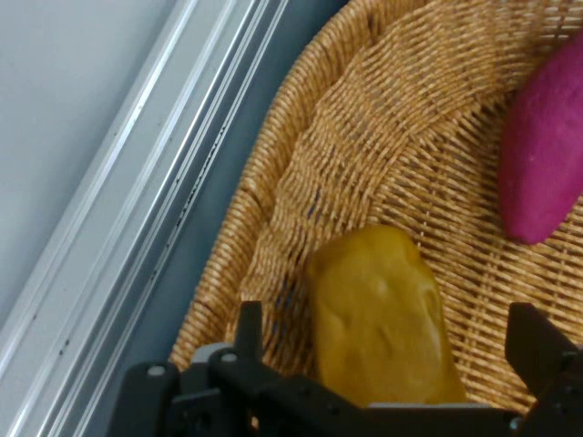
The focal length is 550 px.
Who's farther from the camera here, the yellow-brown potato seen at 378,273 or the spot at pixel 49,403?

The spot at pixel 49,403.

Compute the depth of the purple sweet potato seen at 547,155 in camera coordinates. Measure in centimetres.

Roughly 23.6 cm.

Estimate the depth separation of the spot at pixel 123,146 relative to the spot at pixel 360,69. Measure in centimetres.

Roughly 11.9 cm.

